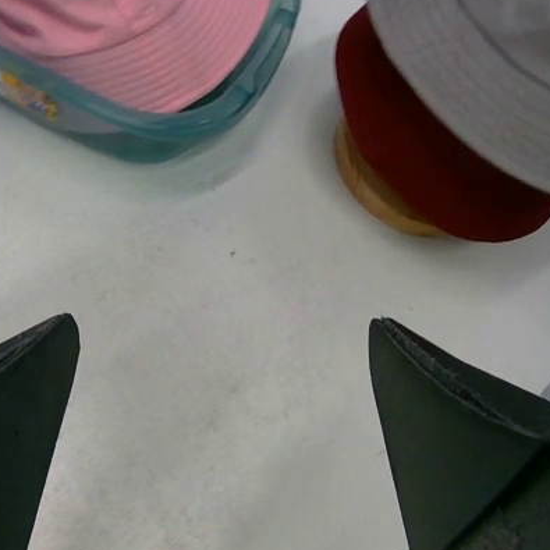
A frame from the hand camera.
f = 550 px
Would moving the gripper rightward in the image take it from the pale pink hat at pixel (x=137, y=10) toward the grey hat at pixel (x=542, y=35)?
Yes
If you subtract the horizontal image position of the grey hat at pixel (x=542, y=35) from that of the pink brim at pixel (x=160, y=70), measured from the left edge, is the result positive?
No
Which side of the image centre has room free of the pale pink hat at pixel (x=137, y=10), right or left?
Right
